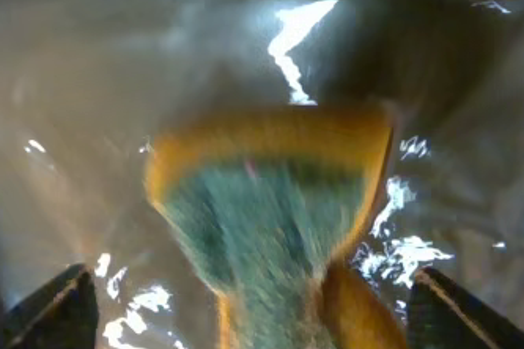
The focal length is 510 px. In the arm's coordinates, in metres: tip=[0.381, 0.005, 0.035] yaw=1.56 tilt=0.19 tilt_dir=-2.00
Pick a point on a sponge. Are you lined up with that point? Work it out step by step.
Sponge: at (279, 195)
Spot straight below the gripper: (278, 184)
Gap right in the image ≈ 0.004 m
Gap up in the image ≈ 0.013 m, after correcting for the viewing angle (in raw pixels, the point is below the landing spot)
Image right, in the arm's axes = (cos(yaw), sin(yaw)) = (cos(1.56), sin(1.56)) = (0.011, 1.000)
Image up, in the arm's axes = (-sin(yaw), cos(yaw)) = (-1.000, 0.011)
Move = gap right * image right + gap up * image up = 0.004 * (0.011, 1.000) + 0.013 * (-1.000, 0.011) = (-0.013, 0.004) m
Goal = tip + move = (0.381, 0.005) + (-0.013, 0.004) = (0.368, 0.009) m
Distance to move = sqrt((-0.013)^2 + 0.004^2) = 0.014 m
Lined up (within 0.02 m)? 0.014 < 0.02, so yes
